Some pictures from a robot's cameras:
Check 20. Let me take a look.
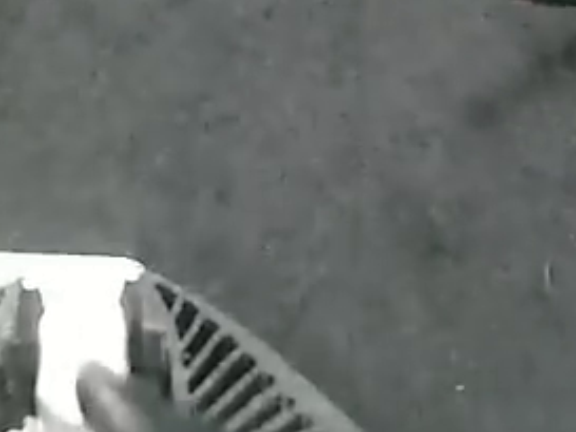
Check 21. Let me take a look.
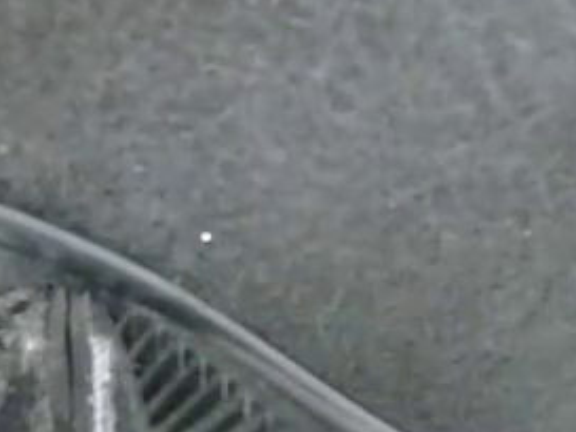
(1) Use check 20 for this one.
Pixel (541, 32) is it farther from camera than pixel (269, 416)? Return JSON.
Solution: {"result": true}
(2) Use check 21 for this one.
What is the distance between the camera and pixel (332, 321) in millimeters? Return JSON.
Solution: {"result_mm": 121}
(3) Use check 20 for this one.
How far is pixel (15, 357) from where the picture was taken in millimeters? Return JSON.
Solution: {"result_mm": 109}
